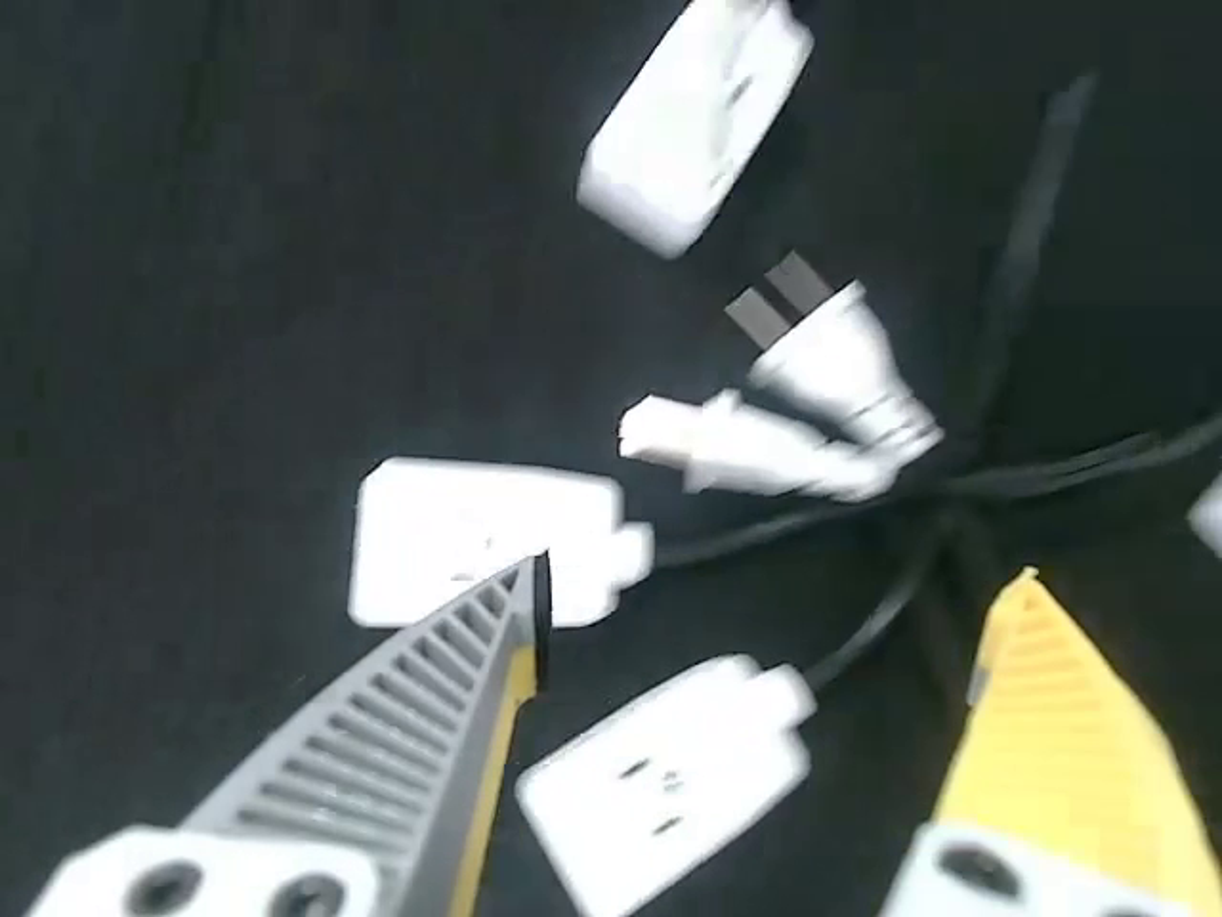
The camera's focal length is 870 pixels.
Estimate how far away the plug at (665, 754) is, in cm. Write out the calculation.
Actual span: about 3.0 cm
Edges: (632, 703), (723, 845)
Apparent span = sqrt((723 - 632)^2 + (845 - 703)^2) = 169 px
Distance from the camera = focal length * actual span / apparent span = 870 * 3.0 / 169 = 15.4 cm
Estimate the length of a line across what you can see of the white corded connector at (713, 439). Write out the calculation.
Actual span: about 5.4 cm
Edges: (619, 434), (861, 449)
Apparent span = sqrt((861 - 619)^2 + (449 - 434)^2) = 242 px
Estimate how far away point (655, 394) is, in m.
0.196
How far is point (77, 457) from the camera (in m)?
0.180
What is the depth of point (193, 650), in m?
0.177
